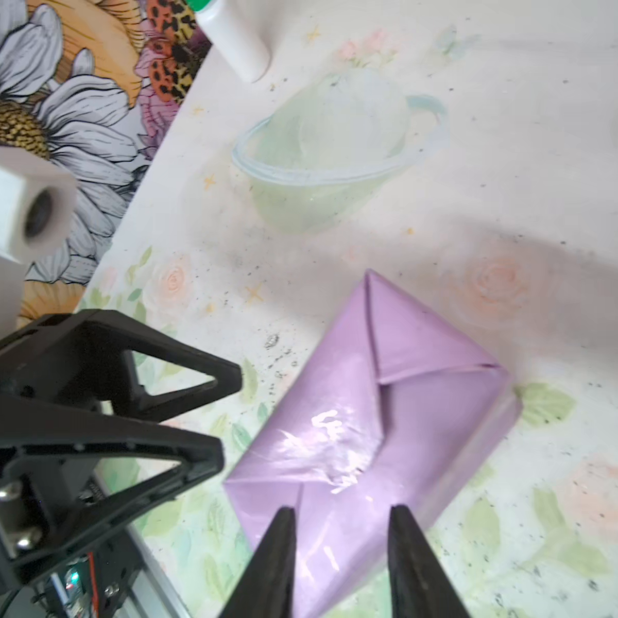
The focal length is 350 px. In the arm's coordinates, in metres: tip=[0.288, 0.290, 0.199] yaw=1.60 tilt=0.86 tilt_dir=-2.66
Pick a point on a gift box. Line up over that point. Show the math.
Gift box: pixel (389, 421)
Where the gripper would land: (397, 494)
Offset right in the image ≈ -0.001 m
Offset up in the image ≈ 0.027 m
Image right, in the arm's axes = (cos(yaw), sin(yaw)) = (cos(1.60), sin(1.60)) = (-0.029, 1.000)
Image up, in the arm's axes = (-sin(yaw), cos(yaw)) = (-1.000, -0.029)
Move = offset right · image right + offset up · image up = -0.001 · (-0.029, 1.000) + 0.027 · (-1.000, -0.029) = (-0.027, -0.002) m
Goal = tip + move = (0.288, 0.290) + (-0.027, -0.002) = (0.261, 0.288) m
Distance to move = √((-0.027)² + (-0.002)²) = 0.027 m
Lined up already (within 0.02 m)? 0.027 ≥ 0.02, so no
